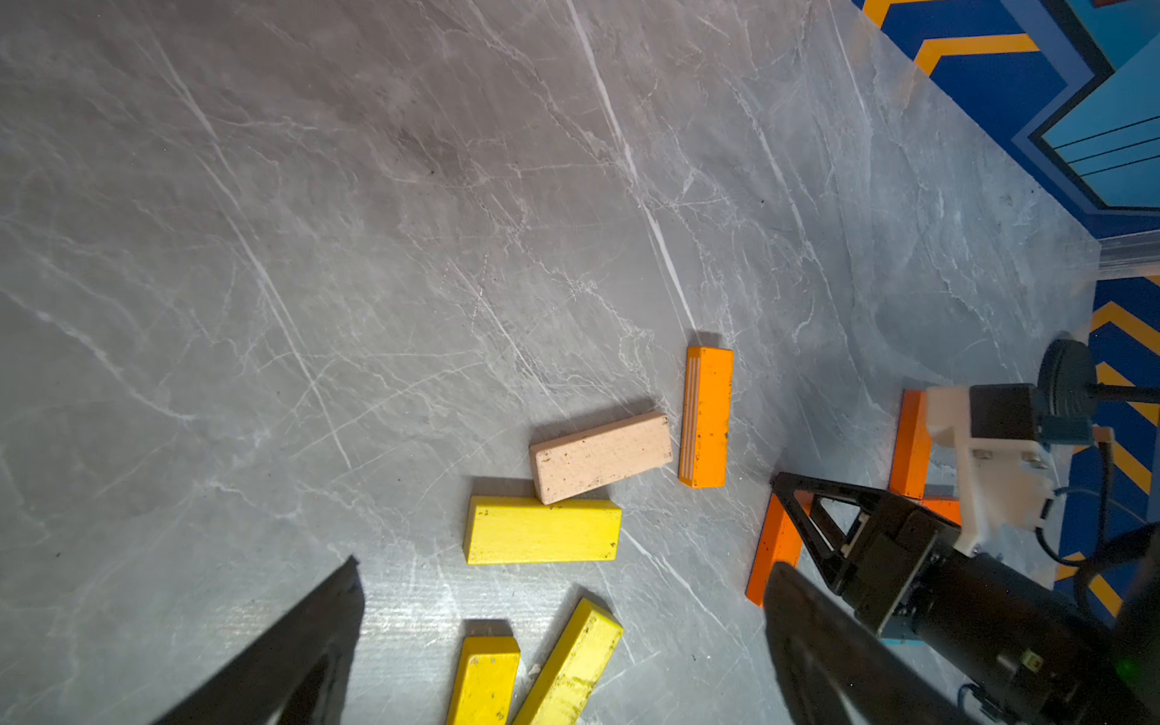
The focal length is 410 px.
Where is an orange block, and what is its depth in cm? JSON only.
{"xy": [710, 360], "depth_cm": 26.9}
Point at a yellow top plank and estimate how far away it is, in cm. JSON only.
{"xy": [517, 530], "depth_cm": 21.9}
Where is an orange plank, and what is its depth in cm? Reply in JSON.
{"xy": [912, 444], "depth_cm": 36.4}
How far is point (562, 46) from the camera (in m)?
0.23
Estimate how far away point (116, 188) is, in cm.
16.3
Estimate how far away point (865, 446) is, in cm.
35.4
